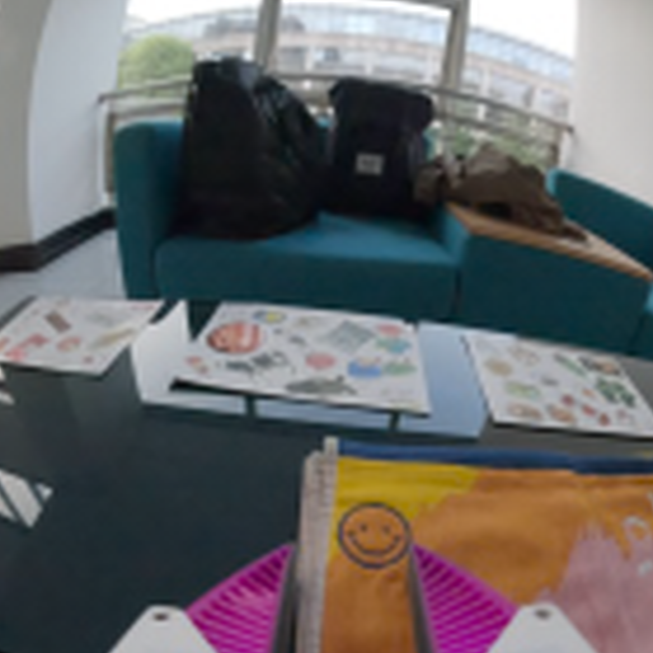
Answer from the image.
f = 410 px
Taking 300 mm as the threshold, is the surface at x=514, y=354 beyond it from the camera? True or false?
True
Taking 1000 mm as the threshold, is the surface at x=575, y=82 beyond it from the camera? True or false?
True
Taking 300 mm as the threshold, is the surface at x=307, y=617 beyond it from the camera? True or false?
False
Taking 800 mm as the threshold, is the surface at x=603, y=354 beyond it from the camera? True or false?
False
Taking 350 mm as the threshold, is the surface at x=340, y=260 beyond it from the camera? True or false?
True
